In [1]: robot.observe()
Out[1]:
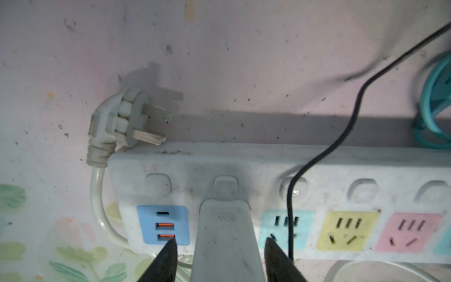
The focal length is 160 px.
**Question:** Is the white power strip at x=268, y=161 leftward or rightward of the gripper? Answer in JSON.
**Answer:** {"value": "right"}

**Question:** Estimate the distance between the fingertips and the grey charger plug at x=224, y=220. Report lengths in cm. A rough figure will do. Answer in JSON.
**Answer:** {"value_cm": 2}

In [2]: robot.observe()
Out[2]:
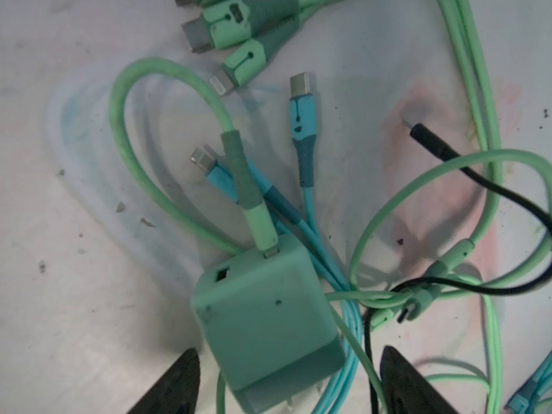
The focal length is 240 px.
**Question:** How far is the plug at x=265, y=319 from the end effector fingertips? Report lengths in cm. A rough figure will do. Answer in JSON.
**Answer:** {"value_cm": 3}

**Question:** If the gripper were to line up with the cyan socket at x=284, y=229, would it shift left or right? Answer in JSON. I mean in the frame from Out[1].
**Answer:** {"value": "right"}

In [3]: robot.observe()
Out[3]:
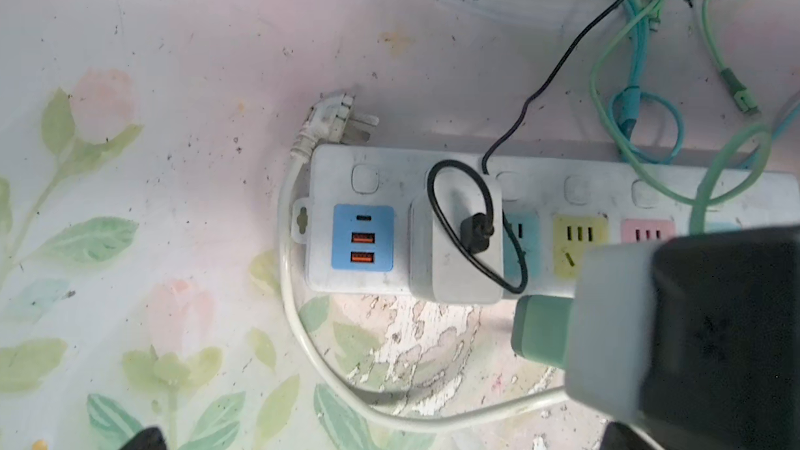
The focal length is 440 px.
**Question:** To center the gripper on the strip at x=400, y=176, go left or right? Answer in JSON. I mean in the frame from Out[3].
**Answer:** {"value": "right"}

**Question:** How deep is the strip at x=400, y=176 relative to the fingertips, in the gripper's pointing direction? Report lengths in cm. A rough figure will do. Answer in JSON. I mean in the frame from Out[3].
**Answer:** {"value_cm": 17}

